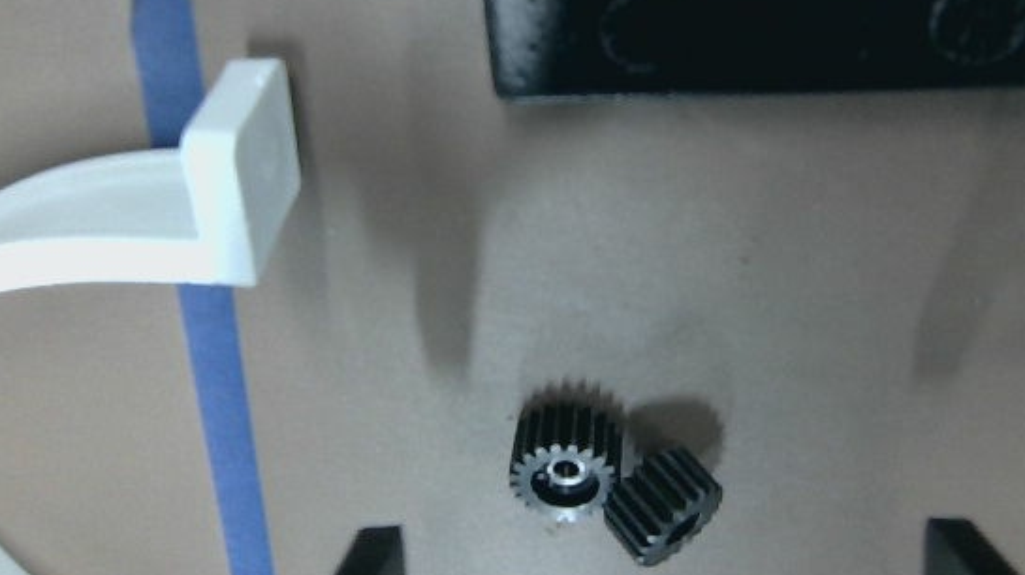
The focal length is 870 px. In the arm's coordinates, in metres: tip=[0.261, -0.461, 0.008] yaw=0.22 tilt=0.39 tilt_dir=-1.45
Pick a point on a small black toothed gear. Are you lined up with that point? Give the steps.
Small black toothed gear: at (570, 470)
Spot straight below the gripper: (659, 531)
Error right in the image ≈ -0.016 m
Error up in the image ≈ 0.006 m
Image right, in the arm's axes = (cos(yaw), sin(yaw)) = (cos(0.22), sin(0.22)) = (0.976, 0.218)
Image up, in the arm's axes = (-sin(yaw), cos(yaw)) = (-0.218, 0.976)
Move = error right × image right + error up × image up = -0.016 × (0.976, 0.218) + 0.006 × (-0.218, 0.976) = (-0.017, 0.002) m
New position = tip + move = (0.261, -0.461) + (-0.017, 0.002) = (0.244, -0.459) m
Length of the move = √((-0.017)² + 0.002²) = 0.017 m
Lined up (within 0.02 m)? 0.017 < 0.02, so yes
